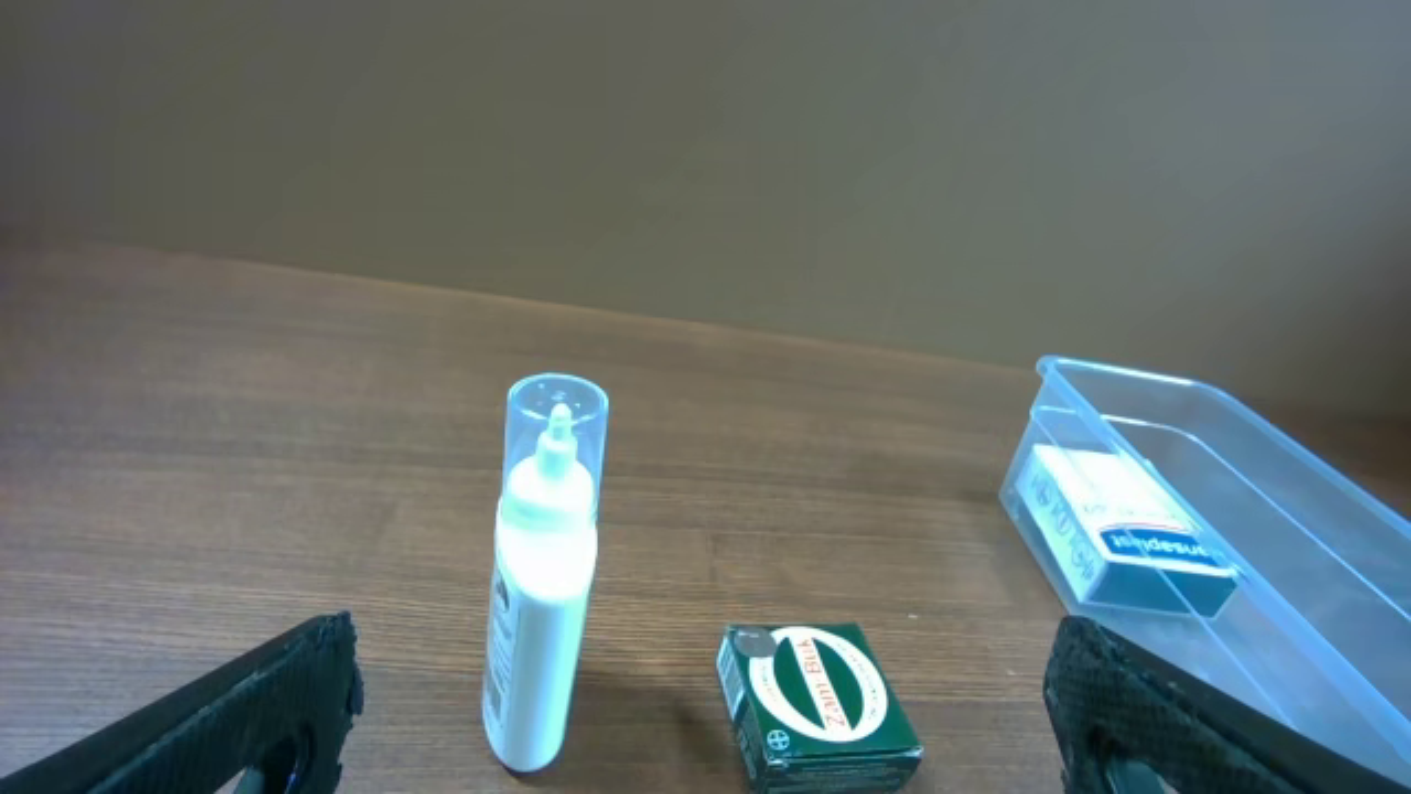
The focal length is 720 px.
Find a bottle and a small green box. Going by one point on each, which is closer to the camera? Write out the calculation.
Bottle: at (556, 417), depth: about 19.4 cm
Small green box: at (825, 735), depth: about 26.1 cm
Comparison: 19.4 < 26.1
Closer: bottle
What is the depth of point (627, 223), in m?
0.579
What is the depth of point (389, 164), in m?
0.537
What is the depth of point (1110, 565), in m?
0.374
